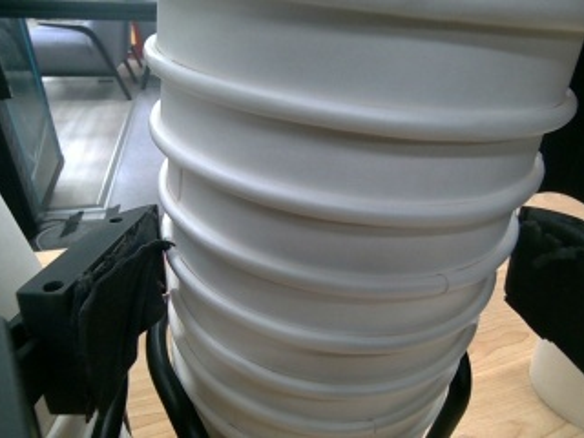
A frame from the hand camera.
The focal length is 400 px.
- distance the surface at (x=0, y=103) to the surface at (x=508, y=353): 1413 mm
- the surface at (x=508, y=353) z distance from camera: 286 mm
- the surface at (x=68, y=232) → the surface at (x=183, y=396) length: 1633 mm
